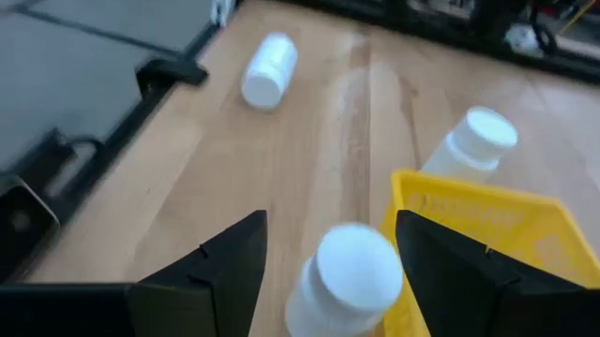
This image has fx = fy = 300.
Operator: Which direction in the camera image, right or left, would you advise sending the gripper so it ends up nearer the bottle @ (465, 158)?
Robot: Right
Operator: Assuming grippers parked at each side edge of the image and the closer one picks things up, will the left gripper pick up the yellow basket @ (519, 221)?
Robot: No
